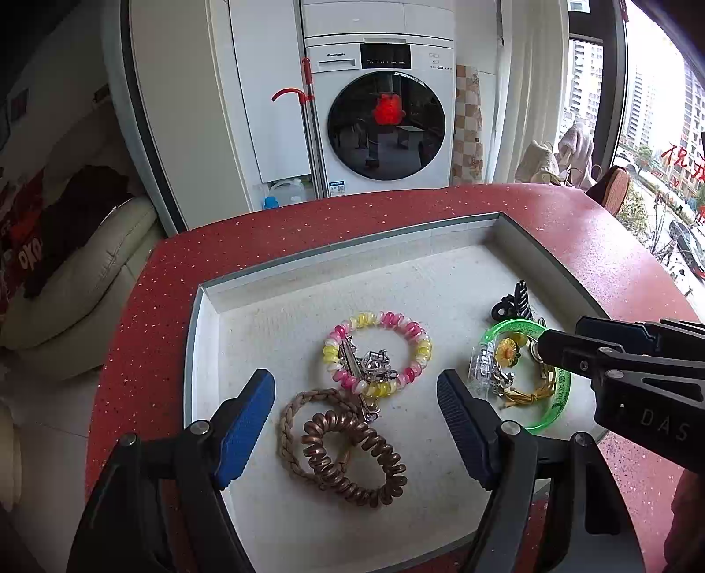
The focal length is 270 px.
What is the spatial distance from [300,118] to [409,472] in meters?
1.154

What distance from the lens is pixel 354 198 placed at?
34.3 cm

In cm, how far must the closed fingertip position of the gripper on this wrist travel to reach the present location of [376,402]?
3.6

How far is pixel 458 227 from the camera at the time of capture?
0.777 feet

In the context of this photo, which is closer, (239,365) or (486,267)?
(239,365)

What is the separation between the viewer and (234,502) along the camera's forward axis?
0.117 m

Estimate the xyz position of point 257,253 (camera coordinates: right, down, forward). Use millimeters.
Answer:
(-105, -52, 279)

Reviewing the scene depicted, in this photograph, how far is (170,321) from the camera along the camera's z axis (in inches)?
8.75

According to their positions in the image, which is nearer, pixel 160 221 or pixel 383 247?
pixel 383 247

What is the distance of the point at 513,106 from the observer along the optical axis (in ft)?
2.536

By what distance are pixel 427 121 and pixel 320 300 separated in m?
1.096

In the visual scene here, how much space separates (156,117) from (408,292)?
894 millimetres

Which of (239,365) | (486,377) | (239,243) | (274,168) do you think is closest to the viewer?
(486,377)

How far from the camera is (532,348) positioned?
166 millimetres

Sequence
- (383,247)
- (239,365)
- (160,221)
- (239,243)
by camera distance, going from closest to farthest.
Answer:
(239,365), (383,247), (239,243), (160,221)

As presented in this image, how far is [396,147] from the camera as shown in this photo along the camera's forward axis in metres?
1.018

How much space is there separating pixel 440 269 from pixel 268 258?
0.558ft

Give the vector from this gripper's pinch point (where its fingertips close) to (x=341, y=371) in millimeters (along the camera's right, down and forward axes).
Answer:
(-8, 6, 23)

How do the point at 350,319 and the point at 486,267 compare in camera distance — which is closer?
the point at 350,319

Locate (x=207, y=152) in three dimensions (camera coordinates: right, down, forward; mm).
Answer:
(-454, -458, 653)

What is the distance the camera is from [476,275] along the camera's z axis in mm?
226

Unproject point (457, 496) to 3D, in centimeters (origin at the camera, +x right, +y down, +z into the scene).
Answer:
(5.6, 10.7, 11.4)

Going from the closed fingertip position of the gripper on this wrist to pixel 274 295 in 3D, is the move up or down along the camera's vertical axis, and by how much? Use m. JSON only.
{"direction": "up", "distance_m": 0.040}

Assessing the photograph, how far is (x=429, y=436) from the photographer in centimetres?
14.0

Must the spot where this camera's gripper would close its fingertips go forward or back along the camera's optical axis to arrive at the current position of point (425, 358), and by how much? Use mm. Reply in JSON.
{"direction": "forward", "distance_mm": 33}

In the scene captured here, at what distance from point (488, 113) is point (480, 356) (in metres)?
1.448

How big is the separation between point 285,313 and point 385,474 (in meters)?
0.141
